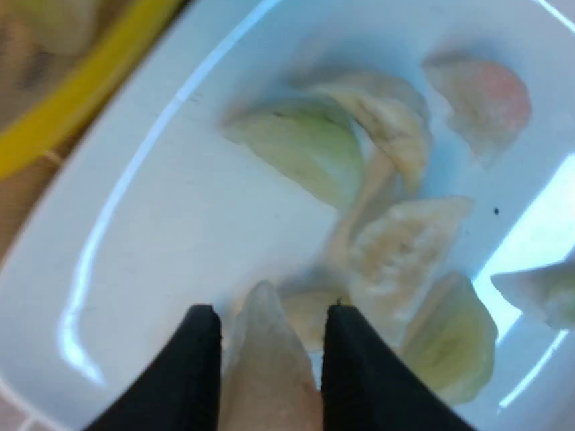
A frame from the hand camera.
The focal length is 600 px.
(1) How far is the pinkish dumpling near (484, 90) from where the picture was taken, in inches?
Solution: 8.9 in.
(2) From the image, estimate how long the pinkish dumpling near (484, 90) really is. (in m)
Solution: 0.040 m.
